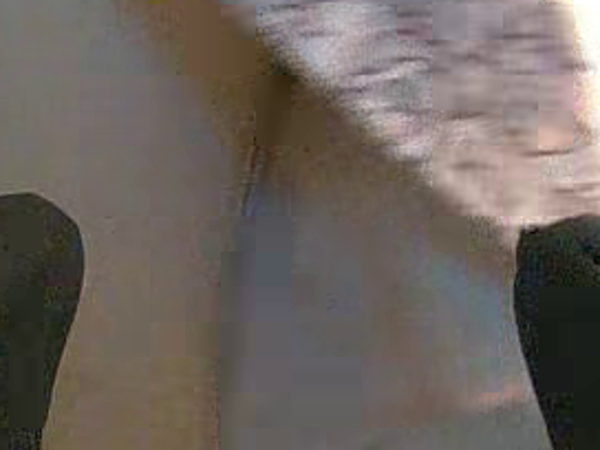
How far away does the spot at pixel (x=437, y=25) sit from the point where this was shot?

It's roughly 24.8 cm from the lens.

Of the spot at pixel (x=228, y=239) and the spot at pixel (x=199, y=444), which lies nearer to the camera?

Closer: the spot at pixel (x=228, y=239)

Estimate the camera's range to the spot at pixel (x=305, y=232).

Somewhere near 39.2 cm.

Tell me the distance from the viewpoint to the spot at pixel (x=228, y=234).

It's 39.4 cm away.

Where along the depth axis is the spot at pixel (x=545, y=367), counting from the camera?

That's 9.7 cm.

